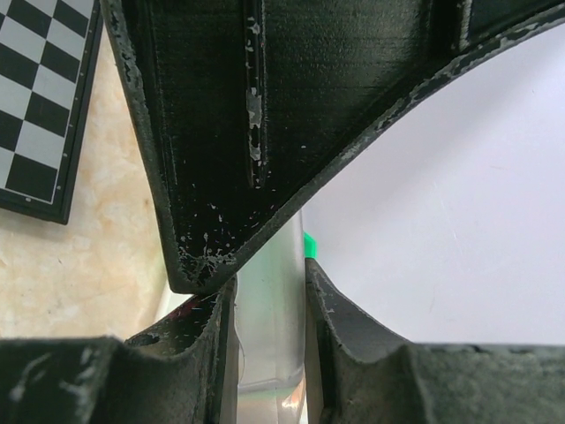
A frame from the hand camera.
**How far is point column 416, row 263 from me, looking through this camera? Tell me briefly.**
Somewhere near 56.7 centimeters.

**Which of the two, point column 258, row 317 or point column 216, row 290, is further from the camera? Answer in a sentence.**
That would be point column 258, row 317.

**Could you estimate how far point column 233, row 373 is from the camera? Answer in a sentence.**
Its depth is about 9.8 centimeters.

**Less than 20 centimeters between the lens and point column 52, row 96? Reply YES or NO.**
NO

